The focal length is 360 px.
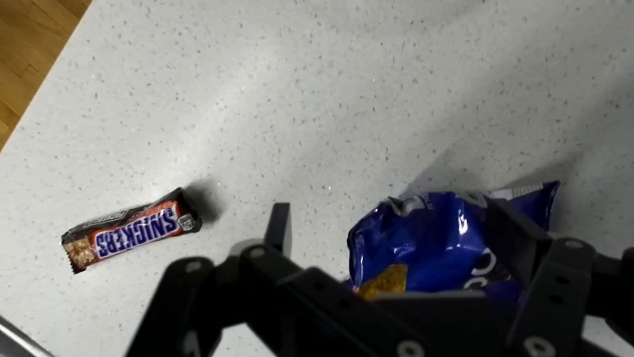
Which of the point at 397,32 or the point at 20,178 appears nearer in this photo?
the point at 397,32

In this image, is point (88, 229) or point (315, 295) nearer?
point (315, 295)

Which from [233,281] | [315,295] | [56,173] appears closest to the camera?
[315,295]

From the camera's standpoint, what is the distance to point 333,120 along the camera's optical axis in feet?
0.85

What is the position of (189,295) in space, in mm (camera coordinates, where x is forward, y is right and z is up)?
(96, -34, -30)

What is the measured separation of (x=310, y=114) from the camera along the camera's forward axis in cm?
26.0

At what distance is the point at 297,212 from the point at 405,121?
0.339ft

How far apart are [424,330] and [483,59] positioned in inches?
8.34

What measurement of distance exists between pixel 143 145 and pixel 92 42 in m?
0.08

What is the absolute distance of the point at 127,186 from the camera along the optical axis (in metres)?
0.29

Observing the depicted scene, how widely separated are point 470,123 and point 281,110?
0.13 m

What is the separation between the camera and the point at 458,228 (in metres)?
0.21

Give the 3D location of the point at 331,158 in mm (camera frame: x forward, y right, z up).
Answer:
(264, 8, 16)

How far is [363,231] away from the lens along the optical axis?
0.21 metres

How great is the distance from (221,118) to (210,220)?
80 mm

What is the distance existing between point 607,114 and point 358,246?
0.613ft

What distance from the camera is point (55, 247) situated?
0.31 metres

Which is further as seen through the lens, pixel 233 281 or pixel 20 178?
pixel 20 178

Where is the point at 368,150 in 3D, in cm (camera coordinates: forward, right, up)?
(26.0, 3.5, 2.1)

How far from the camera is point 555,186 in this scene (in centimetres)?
23.9

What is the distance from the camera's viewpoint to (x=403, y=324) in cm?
7.7

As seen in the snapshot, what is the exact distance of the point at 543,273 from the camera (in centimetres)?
9.5

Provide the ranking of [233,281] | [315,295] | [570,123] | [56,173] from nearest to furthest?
[315,295] → [233,281] → [570,123] → [56,173]
